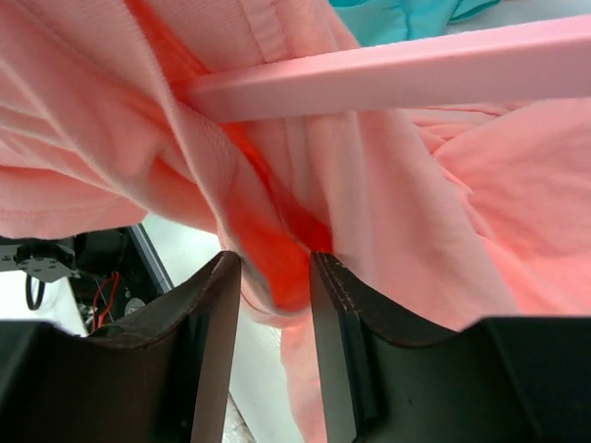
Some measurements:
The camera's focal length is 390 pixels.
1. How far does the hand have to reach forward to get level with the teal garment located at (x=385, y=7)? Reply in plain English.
Roughly 28.4 centimetres ahead of the tips.
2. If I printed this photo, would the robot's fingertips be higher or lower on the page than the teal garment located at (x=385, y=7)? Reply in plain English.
The robot's fingertips are lower in the photo.
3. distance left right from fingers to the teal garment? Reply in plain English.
9.9 centimetres to the right.
